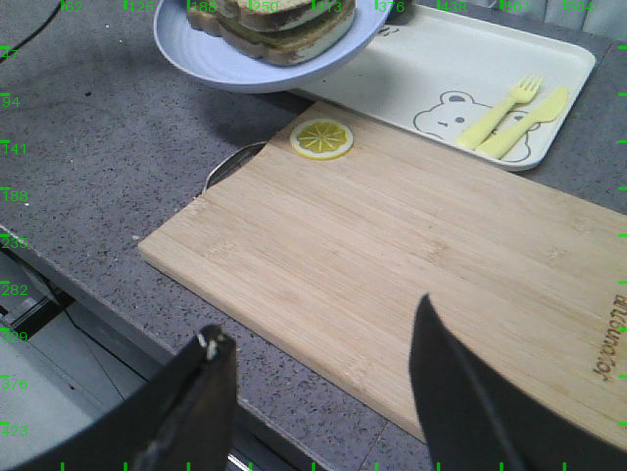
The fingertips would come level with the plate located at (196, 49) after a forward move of 395 millimeters.
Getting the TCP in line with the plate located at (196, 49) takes 115 millimeters to the left and 64 millimeters up.
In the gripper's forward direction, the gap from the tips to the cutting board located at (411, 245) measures 231 millimeters.
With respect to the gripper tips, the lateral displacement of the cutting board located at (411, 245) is 70 millimeters to the right.
